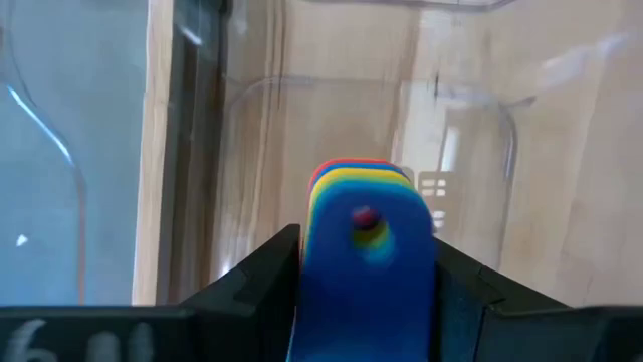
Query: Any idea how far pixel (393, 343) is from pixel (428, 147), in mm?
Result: Looks like 108 mm.
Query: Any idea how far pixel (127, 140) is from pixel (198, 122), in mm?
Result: Looks like 43 mm.
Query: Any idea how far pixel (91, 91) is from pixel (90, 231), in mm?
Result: Looks like 81 mm.
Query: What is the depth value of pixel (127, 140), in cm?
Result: 18.0 cm from the camera.
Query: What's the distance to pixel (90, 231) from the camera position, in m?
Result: About 0.189 m.
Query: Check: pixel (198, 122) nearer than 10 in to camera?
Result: Yes
